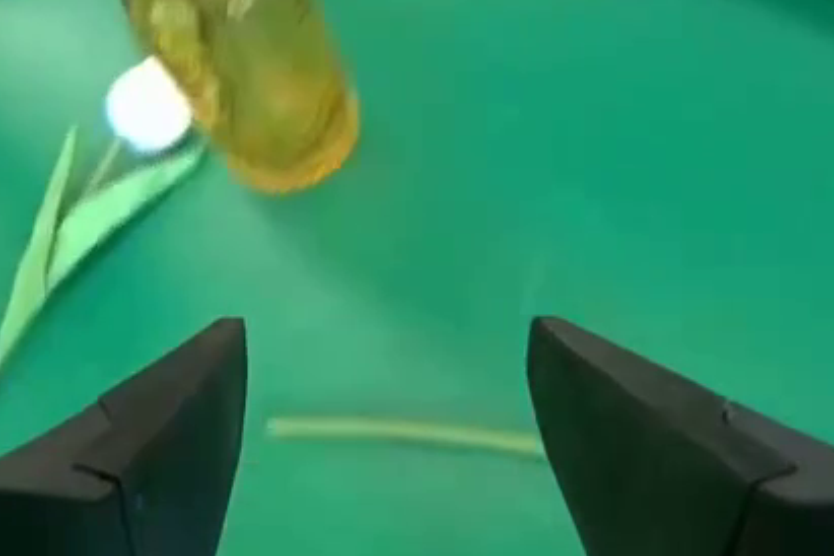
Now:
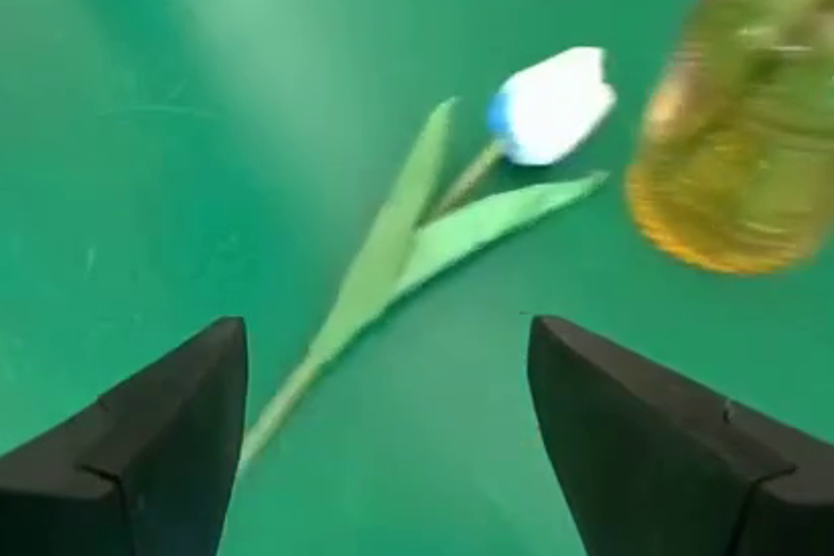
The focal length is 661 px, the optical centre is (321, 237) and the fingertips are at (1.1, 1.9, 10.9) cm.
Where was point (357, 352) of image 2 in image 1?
[38, 337]
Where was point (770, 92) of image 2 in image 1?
[219, 45]
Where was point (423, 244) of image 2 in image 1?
[64, 237]
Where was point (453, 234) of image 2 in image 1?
[88, 223]
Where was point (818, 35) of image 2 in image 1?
out of view
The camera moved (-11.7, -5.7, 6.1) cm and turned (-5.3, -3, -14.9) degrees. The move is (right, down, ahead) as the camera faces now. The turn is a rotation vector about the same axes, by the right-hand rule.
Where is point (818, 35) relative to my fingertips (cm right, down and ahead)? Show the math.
In image 1: out of view, so can't triangulate
Estimated depth: about 14.1 cm
Right of the camera: about 10.8 cm
Down from the camera: about -4.4 cm
From the fingertips = (right, down, depth) - fingertips = (10.8, -4.4, 14.1) - (1.1, 1.9, 10.9) = (9.7, -6.3, 3.2) cm
Would closing now pinch that exact spot? no
